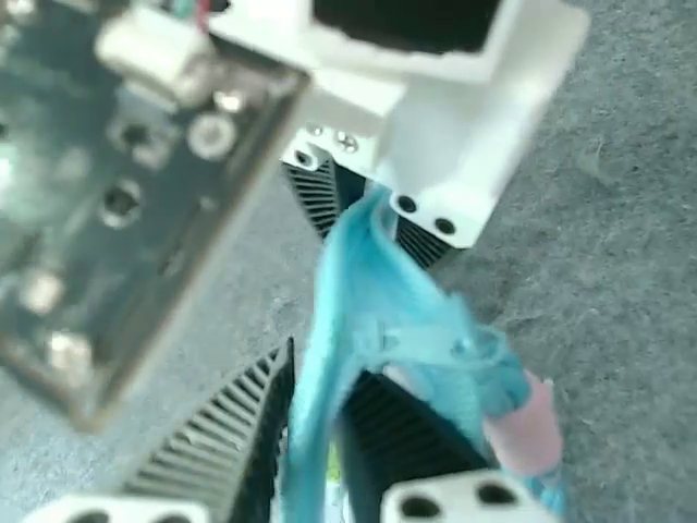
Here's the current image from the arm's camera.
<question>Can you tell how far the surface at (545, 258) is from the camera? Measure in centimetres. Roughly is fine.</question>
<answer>29 centimetres</answer>
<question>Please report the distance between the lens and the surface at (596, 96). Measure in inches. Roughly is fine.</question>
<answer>13 inches</answer>
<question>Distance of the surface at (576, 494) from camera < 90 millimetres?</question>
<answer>No</answer>
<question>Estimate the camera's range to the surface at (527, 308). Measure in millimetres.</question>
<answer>274 millimetres</answer>
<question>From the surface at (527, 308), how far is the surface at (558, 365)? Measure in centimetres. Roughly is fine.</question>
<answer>4 centimetres</answer>
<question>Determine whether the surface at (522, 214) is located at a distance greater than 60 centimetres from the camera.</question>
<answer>No</answer>
